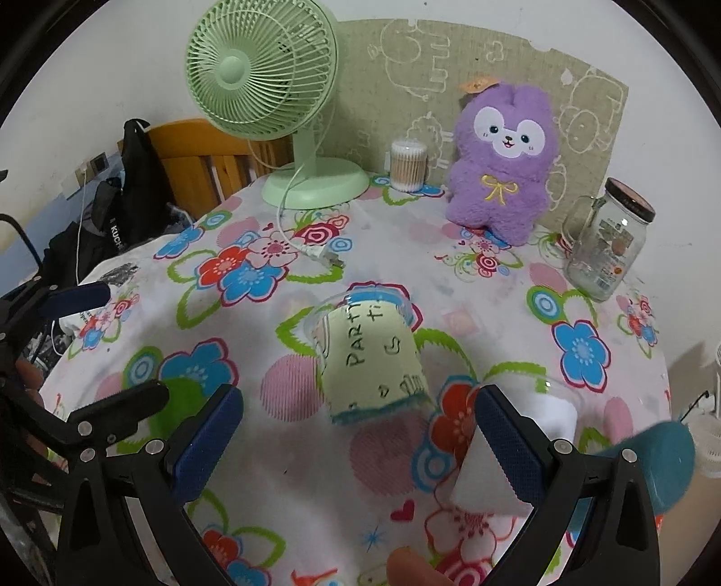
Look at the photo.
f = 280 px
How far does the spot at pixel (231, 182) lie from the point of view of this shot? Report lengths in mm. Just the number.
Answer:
587
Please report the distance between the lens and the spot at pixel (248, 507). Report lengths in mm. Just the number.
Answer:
138
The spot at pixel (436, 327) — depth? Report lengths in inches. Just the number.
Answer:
9.2
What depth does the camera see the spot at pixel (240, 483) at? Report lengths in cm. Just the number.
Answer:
14.9
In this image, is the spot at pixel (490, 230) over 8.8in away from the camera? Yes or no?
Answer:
yes
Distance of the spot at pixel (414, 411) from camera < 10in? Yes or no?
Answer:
yes
